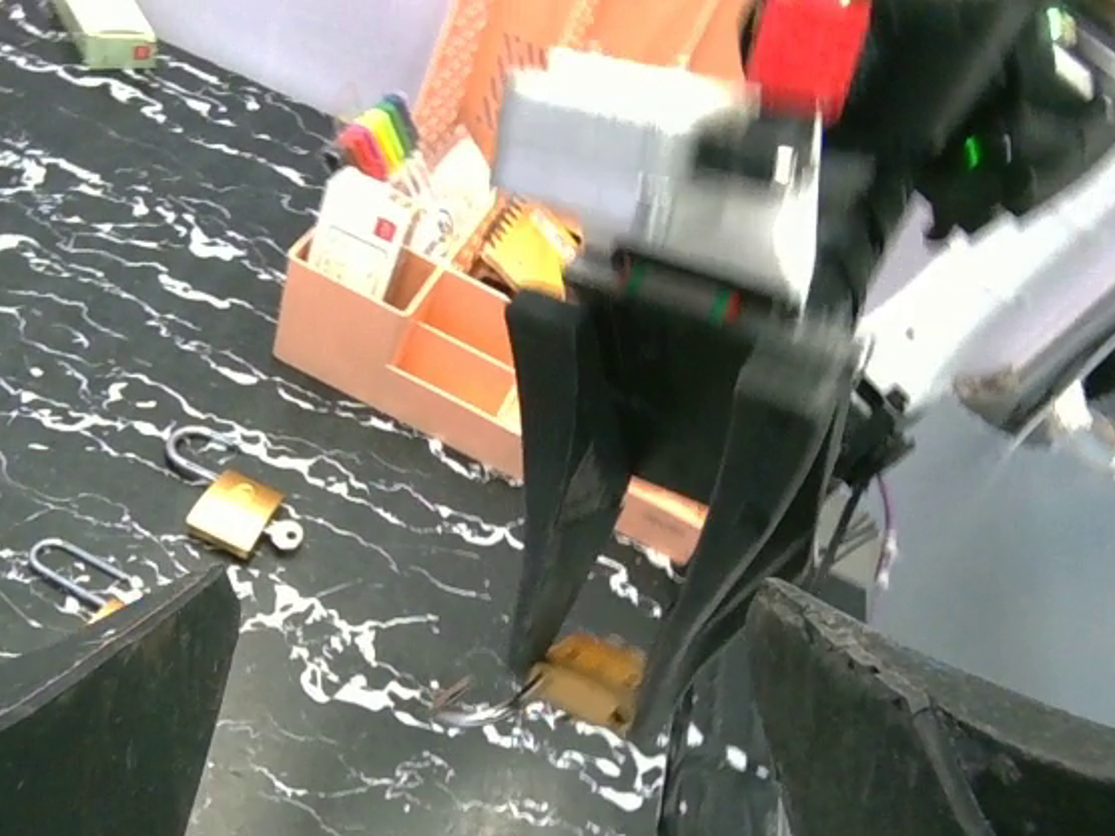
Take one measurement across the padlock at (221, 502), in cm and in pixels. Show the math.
Real size ≈ 4.6 cm
Endpoints: (192, 535), (245, 478)
Size in the image = √((245 − 192)² + (535 − 478)²) = 78 px
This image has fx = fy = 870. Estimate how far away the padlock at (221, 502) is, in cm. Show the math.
Distance from the camera = focal length × real size / size in the image = 870 × 4.6 / 78 = 51.3 cm
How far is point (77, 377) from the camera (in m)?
0.54
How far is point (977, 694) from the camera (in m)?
0.09
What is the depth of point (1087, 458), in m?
0.87
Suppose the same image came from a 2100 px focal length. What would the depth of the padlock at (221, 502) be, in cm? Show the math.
Distance from the camera = focal length × real size / size in the image = 2100 × 4.6 / 78 = 123.8 cm
